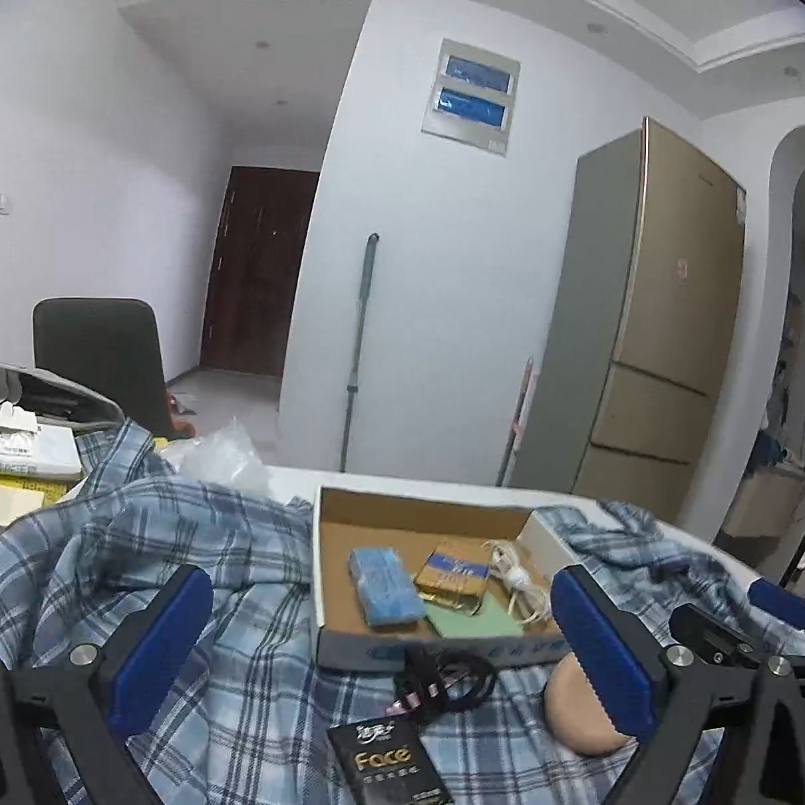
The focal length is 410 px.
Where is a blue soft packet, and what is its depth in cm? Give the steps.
Location: (388, 599)
Edges: (358, 593), (410, 576)
Size in pixels = sqrt((410 - 358)^2 + (593 - 576)^2) = 55 px
True size ≈ 4.0 cm
Distance = focal length * true size / size in pixels = 410 * 4.0 / 55 = 29.8 cm
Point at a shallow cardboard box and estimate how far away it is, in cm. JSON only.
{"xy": [348, 521], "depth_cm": 39.2}
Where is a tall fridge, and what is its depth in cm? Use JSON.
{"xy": [650, 277], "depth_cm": 89.4}
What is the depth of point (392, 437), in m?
1.516
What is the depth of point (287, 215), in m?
3.418
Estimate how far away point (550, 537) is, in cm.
38.3
